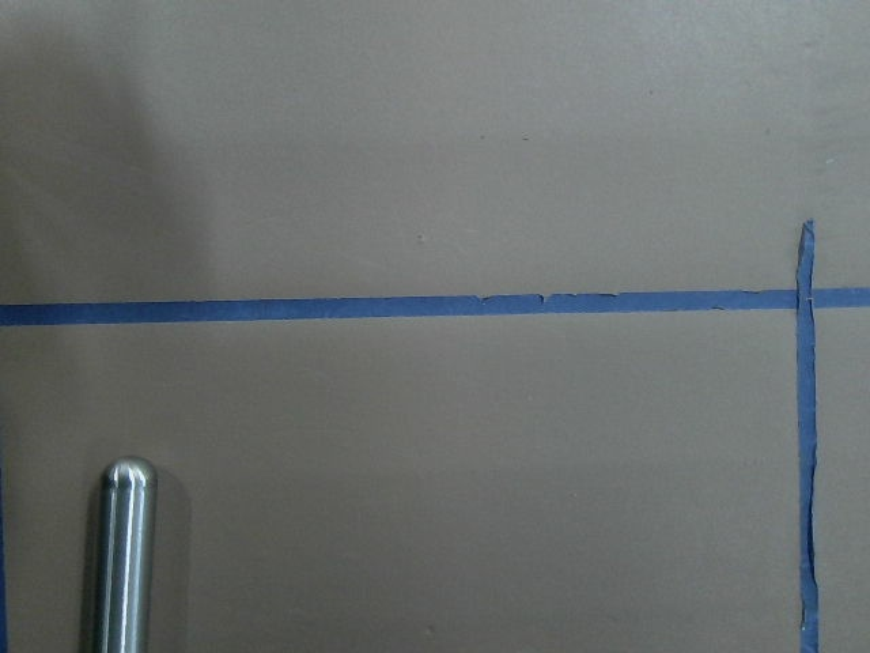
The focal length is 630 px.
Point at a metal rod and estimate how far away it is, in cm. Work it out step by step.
Location: (128, 499)
Edge pixels: (99, 554), (151, 557)
Size in pixels = sqrt((151 - 99)**2 + (557 - 554)**2) = 52 px
True size ~ 2.3 cm
Distance from the camera = focal length * true size / size in pixels = 630 * 2.3 / 52 = 27.9 cm
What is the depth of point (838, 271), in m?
0.32
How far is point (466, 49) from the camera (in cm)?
31.0
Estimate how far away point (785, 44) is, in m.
0.32
